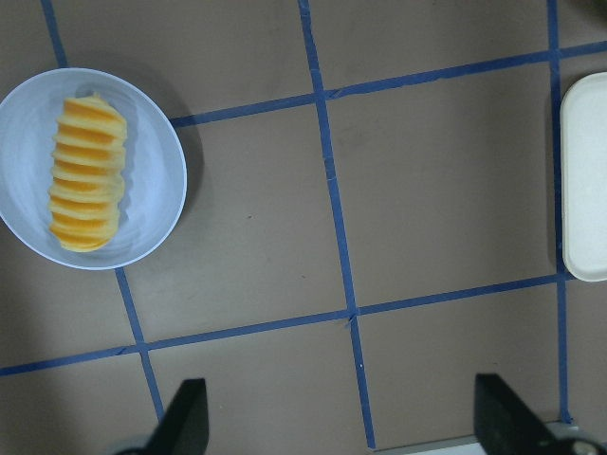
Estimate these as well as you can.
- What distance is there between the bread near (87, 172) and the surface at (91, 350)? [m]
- Estimated: 0.22m.
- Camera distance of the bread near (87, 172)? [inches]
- About 16in from the camera.
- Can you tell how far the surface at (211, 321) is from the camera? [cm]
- Its depth is about 50cm.
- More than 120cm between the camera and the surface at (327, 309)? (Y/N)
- N.
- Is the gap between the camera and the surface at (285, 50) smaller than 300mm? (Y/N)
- N.
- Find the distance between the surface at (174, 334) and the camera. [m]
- 0.51m, roughly.
